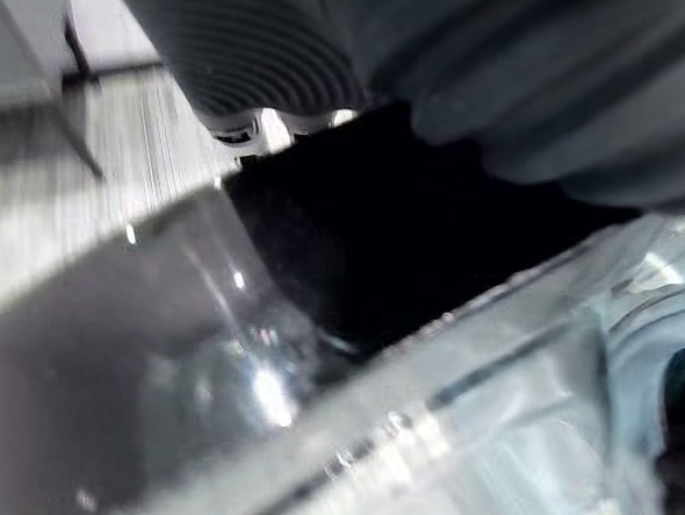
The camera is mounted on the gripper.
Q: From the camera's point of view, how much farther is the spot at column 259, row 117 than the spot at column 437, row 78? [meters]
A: 0.046
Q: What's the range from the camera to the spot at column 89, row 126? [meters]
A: 0.868
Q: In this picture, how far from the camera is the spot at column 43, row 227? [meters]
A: 0.775
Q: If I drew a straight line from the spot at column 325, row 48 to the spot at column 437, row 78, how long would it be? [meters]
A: 0.025
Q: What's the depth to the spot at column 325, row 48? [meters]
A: 0.076
